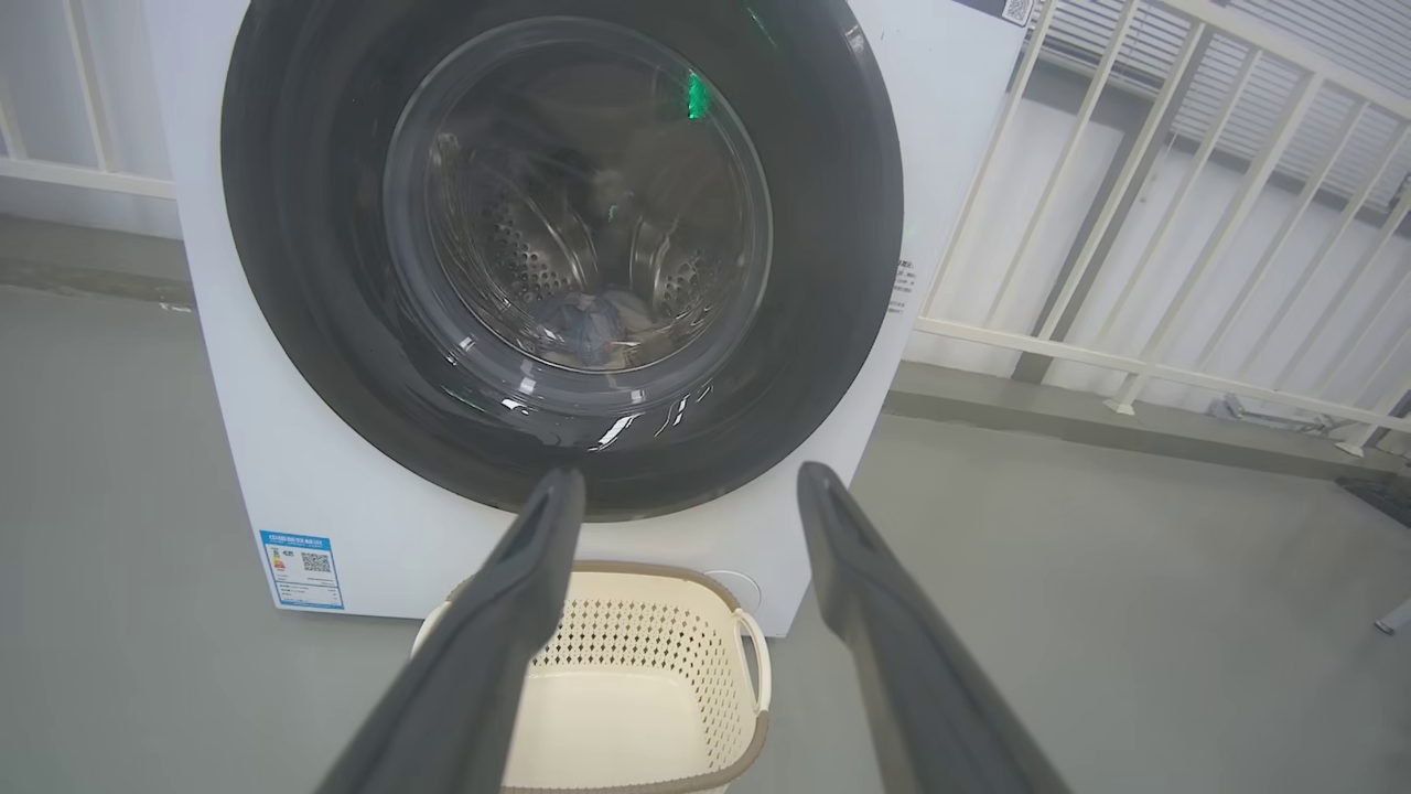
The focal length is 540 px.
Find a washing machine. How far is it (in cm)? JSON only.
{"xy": [570, 216], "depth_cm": 42.7}
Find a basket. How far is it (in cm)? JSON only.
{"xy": [644, 718], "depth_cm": 53.3}
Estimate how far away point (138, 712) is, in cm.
43.2
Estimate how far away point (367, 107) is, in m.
0.326
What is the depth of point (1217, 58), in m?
1.169
